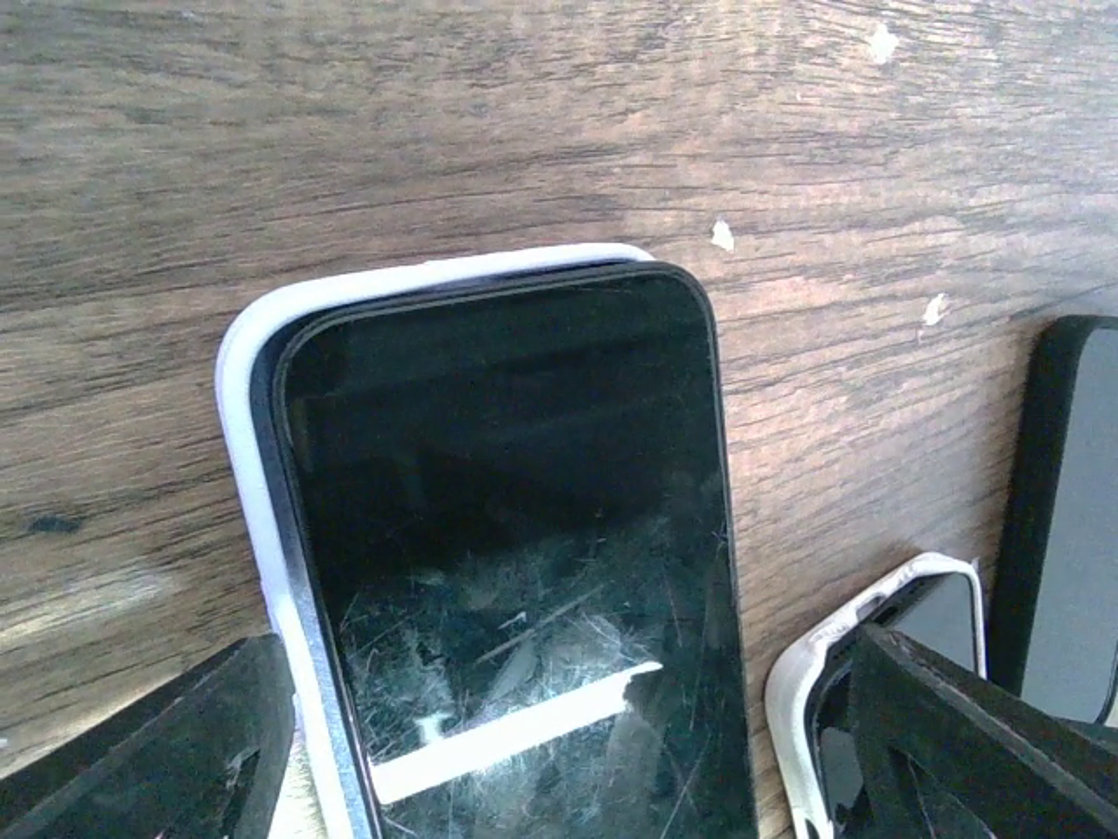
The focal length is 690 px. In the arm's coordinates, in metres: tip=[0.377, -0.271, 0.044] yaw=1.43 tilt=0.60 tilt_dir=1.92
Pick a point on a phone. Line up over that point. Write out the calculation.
Phone: at (491, 520)
Spot straight below the gripper: (517, 629)
Gap right in the picture ≈ -0.004 m
Gap up in the picture ≈ 0.019 m
Picture right, in the arm's axes = (cos(yaw), sin(yaw)) = (cos(1.43), sin(1.43)) = (0.140, 0.990)
Picture up, in the arm's axes = (-sin(yaw), cos(yaw)) = (-0.990, 0.140)
Move = gap right * picture right + gap up * picture up = -0.004 * (0.140, 0.990) + 0.019 * (-0.990, 0.140) = (-0.019, -0.001) m
New position = tip + move = (0.377, -0.271) + (-0.019, -0.001) = (0.358, -0.272) m
Distance to move = sqrt((-0.019)^2 + (-0.001)^2) = 0.019 m
Already lined up (within 0.02 m)? 0.019 < 0.02, so yes
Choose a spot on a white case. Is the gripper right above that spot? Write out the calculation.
White case: at (797, 668)
Spot straight below the gripper: (517, 629)
Gap right in the picture ≈ 0.079 m
Gap up in the picture ≈ -0.035 m
Picture right, in the arm's axes = (cos(yaw), sin(yaw)) = (cos(1.43), sin(1.43)) = (0.140, 0.990)
Picture up, in the arm's axes = (-sin(yaw), cos(yaw)) = (-0.990, 0.140)
Move = gap right * picture right + gap up * picture up = 0.079 * (0.140, 0.990) + (-0.035) * (-0.990, 0.140) = (0.046, 0.073) m
New position = tip + move = (0.377, -0.271) + (0.046, 0.073) = (0.423, -0.198) m
Distance to move = sqrt(0.046^2 + 0.073^2) = 0.086 m
Lined up (within 0.02 m)? 0.086 >= 0.02, so no
